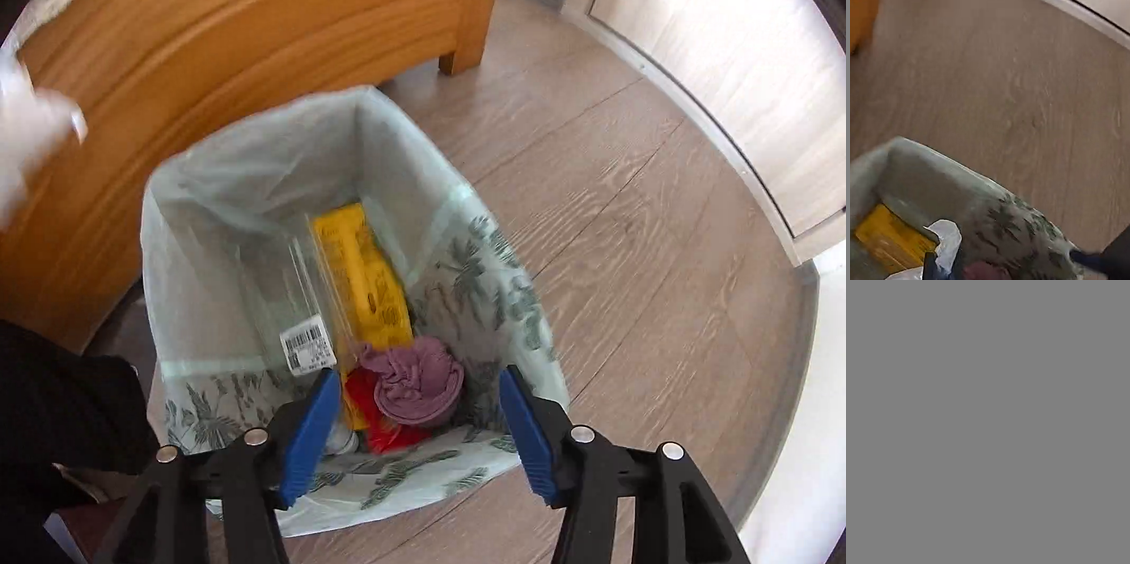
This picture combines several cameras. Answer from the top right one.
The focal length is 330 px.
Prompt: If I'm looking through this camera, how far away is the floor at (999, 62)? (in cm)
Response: I'd say 74.4 cm.

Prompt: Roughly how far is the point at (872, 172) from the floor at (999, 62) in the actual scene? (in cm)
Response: They're about 48.6 cm apart.

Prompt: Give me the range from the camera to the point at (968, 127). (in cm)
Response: It's about 62.4 cm away.

